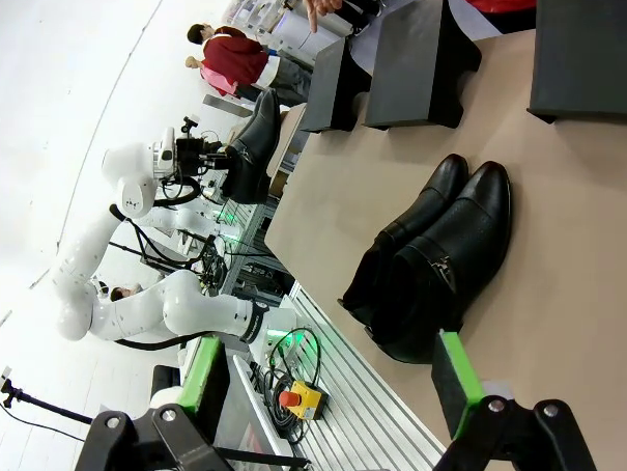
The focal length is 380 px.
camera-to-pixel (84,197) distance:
3725 mm
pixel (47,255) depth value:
3597 mm
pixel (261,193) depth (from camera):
876 mm
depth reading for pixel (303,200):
1051 mm
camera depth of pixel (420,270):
405 mm
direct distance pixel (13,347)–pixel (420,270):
3335 mm
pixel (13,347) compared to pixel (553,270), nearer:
Pixel (553,270)
